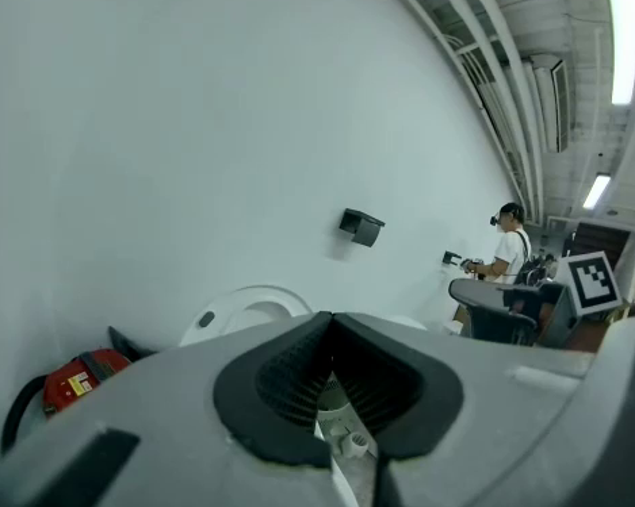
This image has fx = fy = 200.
- Say the depth of the raised seat located at column 245, row 308.
a. 47.3 cm b. 30.7 cm
- a
- Between the surface at column 228, row 104 and the raised seat located at column 245, row 308, how far is it?
a. 112.2 cm b. 36.5 cm c. 64.0 cm d. 20.8 cm
- c
- Estimate depth: the surface at column 356, row 156.
a. 85.4 cm b. 181.4 cm
- a
- how much deeper in the frame is the surface at column 512, row 107 than the surface at column 179, row 207
a. 209.9 cm b. 45.4 cm c. 75.7 cm d. 126.0 cm
- b
- Can you tell how far the surface at column 431, row 285 is from the camera?
a. 309.0 cm b. 155.0 cm
- b
- Checking: how far is the surface at column 400, row 234 from the surface at column 431, row 285?
a. 70.2 cm b. 46.0 cm
- a
- ok so the surface at column 228, row 104 and the surface at column 448, row 77, which one is further away from the camera in this shot
a. the surface at column 228, row 104 b. the surface at column 448, row 77
- b
- In three-dimensional space, how far apart are the surface at column 356, row 156 and the surface at column 179, row 207?
a. 75.1 cm b. 121.3 cm c. 196.1 cm d. 316.8 cm
- a
